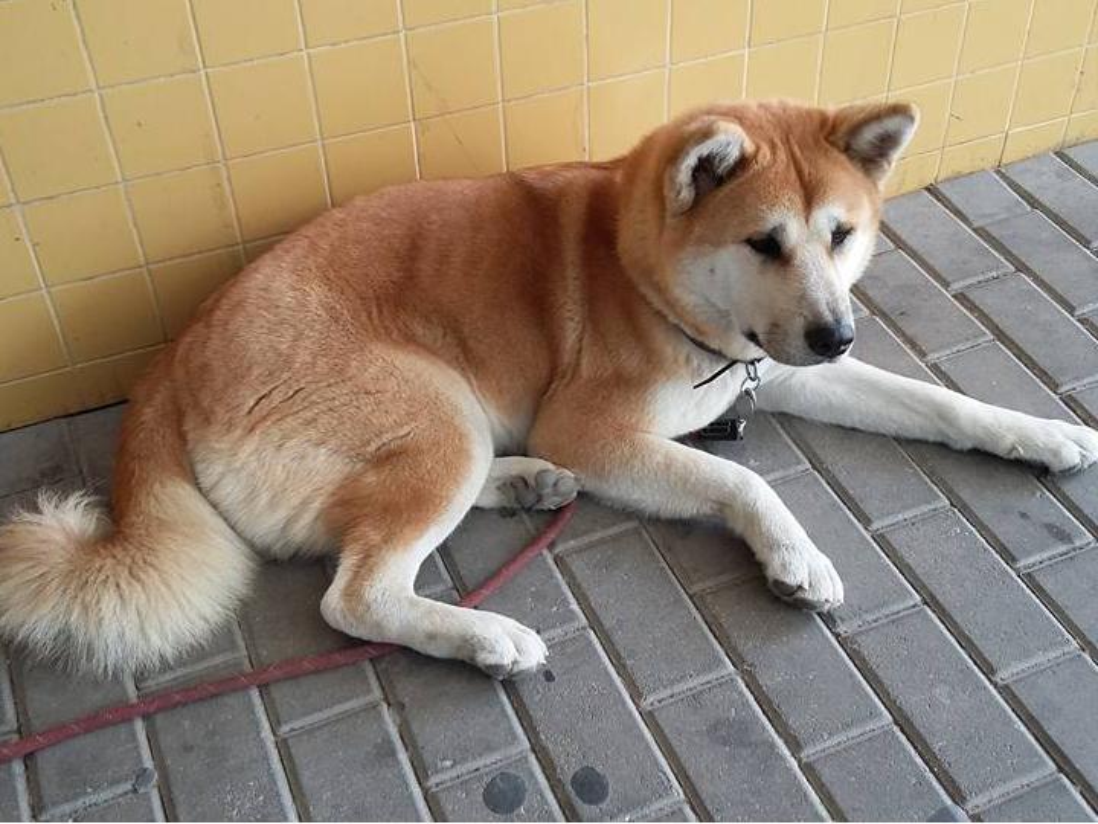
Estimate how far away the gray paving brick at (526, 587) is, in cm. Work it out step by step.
Endpoints: (444, 546), (578, 621)
Actual size ≈ 32.7 cm
Apparent size = sqrt((578 - 444)^2 + (621 - 546)^2) = 154 px
Focal length ≈ 1170 px
Depth = focal length * actual size / apparent size = 1170 * 32.7 / 154 = 248.4 cm
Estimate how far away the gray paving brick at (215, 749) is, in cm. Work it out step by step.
Endpoints: (152, 719), (297, 819)
Actual size ≈ 32.3 cm
Apparent size = sqrt((297 - 152)^2 + (819 - 719)^2) = 176 px
Depth = focal length * actual size / apparent size = 1170 * 32.3 / 176 = 214.7 cm
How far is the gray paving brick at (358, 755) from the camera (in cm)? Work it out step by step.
Endpoints: (379, 702), (411, 821)
Actual size ≈ 22.4 cm
Apparent size = sqrt((411 - 379)^2 + (821 - 702)^2) = 123 px
Depth = focal length * actual size / apparent size = 1170 * 22.4 / 123 = 213.1 cm
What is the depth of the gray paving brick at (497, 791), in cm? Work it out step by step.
Endpoints: (431, 795), (553, 795)
Actual size ≈ 21.7 cm
Apparent size = 553 - 431 = 122 px
Depth = focal length * actual size / apparent size = 1170 * 21.7 / 122 = 208.1 cm
